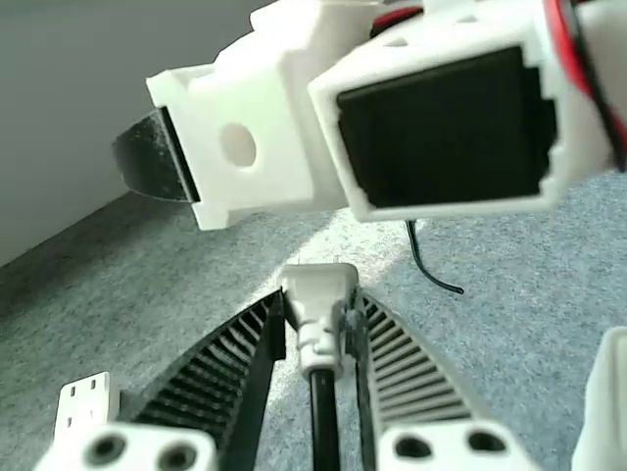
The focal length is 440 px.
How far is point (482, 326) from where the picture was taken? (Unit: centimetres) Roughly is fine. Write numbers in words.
twenty-nine centimetres
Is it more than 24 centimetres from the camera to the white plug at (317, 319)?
no
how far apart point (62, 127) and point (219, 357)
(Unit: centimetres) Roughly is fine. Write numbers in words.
forty-six centimetres
